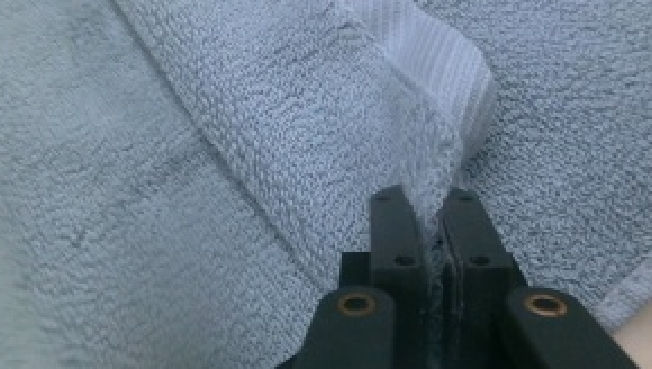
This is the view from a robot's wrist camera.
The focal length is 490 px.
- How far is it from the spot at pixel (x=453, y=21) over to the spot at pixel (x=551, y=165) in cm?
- around 7.2 centimeters
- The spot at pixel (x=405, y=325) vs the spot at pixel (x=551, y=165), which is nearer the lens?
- the spot at pixel (x=405, y=325)
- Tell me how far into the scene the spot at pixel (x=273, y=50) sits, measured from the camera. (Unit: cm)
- around 17.1 centimeters
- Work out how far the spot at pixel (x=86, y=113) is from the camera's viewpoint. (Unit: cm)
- around 18.5 centimeters
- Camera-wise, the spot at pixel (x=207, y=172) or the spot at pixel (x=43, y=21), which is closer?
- the spot at pixel (x=207, y=172)
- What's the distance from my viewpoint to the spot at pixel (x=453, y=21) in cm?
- around 16.7 centimeters
